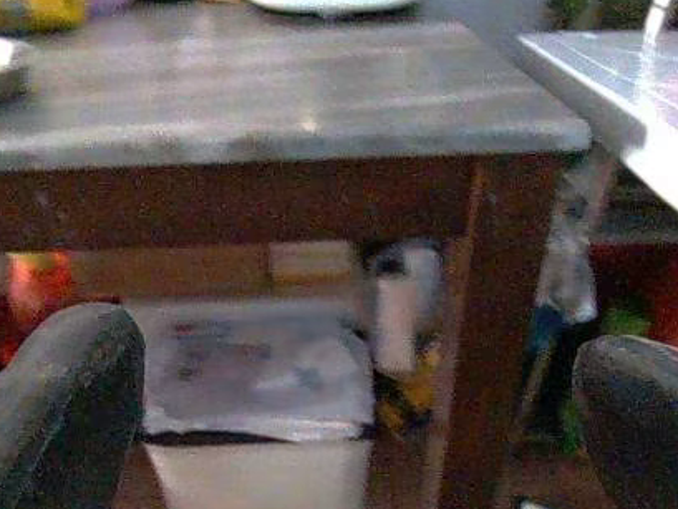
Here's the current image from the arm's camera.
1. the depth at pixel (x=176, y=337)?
97.0 cm.
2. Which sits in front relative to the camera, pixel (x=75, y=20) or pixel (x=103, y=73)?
Pixel (x=103, y=73).
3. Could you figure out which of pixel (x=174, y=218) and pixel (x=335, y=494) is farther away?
Pixel (x=335, y=494).
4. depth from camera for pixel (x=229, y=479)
88.8 cm.
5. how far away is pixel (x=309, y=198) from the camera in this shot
46.4 cm.
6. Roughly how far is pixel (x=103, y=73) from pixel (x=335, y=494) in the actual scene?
62.8 cm.
